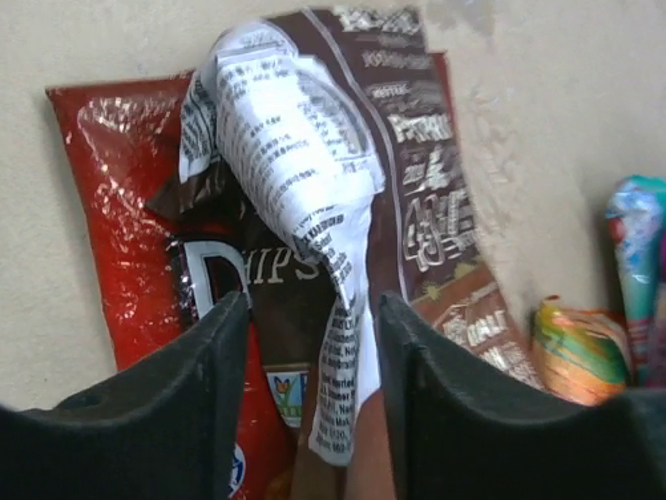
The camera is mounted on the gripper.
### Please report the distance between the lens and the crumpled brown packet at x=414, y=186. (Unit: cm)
18.7 cm

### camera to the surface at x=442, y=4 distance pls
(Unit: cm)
26.5 cm

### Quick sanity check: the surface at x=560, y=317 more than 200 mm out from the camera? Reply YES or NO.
YES

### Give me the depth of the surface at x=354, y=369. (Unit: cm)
14.1 cm

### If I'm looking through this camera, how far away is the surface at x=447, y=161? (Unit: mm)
213 mm

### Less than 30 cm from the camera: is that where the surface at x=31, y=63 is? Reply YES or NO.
YES

